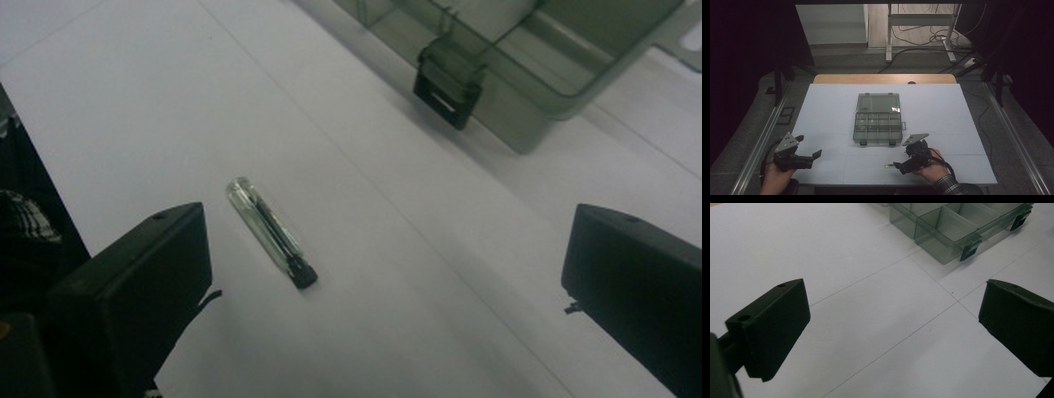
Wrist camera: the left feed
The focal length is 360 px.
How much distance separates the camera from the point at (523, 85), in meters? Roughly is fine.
About 0.11 m.

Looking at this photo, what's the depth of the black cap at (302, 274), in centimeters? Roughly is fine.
About 13 cm.

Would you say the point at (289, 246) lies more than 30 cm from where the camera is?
No.

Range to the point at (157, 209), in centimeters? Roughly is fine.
About 15 cm.

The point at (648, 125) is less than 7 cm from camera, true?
No.

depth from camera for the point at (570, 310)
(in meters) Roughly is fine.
About 0.12 m.

